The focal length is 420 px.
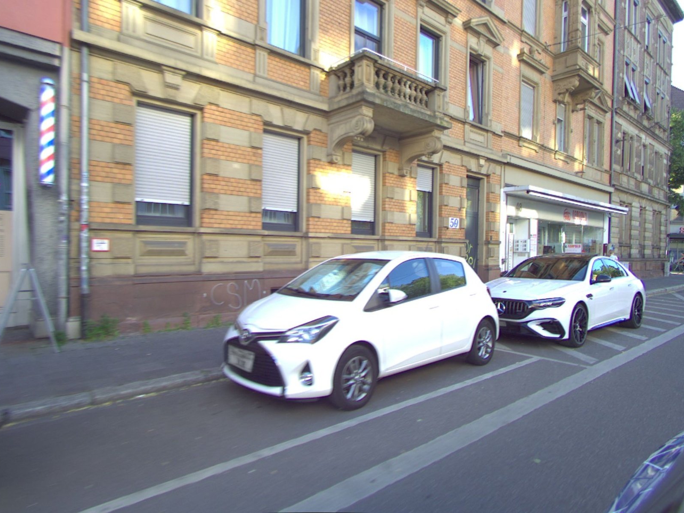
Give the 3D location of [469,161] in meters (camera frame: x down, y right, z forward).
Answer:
(-2.81, 3.90, 13.27)

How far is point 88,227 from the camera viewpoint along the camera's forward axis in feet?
20.3

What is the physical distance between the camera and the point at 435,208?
12.6 meters

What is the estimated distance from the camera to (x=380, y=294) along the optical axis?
453 cm

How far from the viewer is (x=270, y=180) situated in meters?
8.81

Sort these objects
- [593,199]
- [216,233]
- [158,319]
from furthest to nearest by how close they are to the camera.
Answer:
[593,199], [216,233], [158,319]

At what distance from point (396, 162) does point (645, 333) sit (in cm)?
627

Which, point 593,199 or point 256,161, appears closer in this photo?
point 256,161

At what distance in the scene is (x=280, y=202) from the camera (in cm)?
897

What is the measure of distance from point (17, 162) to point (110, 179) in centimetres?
150

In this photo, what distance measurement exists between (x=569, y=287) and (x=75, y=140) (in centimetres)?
813

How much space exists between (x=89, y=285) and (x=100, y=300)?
30cm

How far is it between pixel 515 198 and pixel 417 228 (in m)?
4.74

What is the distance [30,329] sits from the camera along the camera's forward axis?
20.9 ft

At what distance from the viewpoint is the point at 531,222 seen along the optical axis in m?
16.2

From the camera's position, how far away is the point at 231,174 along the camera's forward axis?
789cm

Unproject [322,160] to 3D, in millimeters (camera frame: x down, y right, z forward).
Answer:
(-2045, -426, 9384)

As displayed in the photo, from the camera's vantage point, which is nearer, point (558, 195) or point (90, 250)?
point (90, 250)

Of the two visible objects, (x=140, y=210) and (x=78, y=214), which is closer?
(x=78, y=214)

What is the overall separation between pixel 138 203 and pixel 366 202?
5.49 metres

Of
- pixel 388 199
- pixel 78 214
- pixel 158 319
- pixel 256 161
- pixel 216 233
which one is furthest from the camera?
pixel 388 199

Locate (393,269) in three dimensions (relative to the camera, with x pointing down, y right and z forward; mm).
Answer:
(138, 561, 4701)

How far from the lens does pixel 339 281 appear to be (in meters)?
4.90
